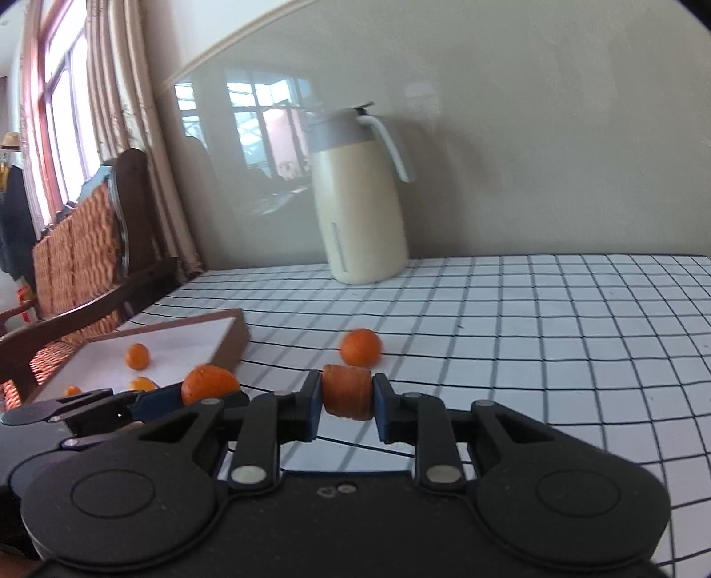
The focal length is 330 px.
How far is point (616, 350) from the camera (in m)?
0.241
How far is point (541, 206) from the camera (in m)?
0.464
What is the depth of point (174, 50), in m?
0.621
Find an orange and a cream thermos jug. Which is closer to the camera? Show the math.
Orange: at (208, 380), depth ≈ 18.0 cm
Cream thermos jug: at (359, 211), depth ≈ 47.3 cm
Compare the depths: 18.0 < 47.3
Closer: orange
